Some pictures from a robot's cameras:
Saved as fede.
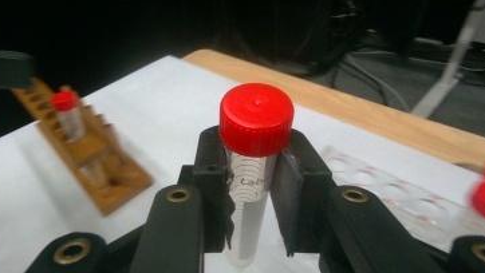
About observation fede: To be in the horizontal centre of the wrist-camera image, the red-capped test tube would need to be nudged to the right.
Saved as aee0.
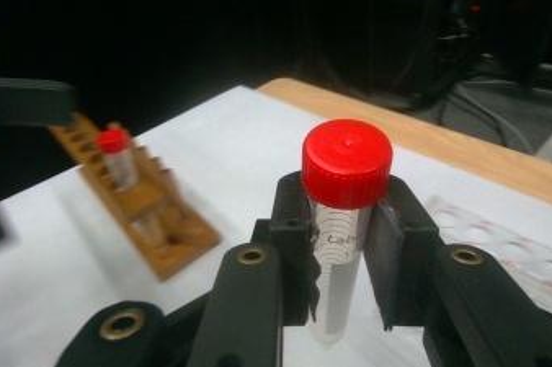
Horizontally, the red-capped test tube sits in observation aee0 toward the left.
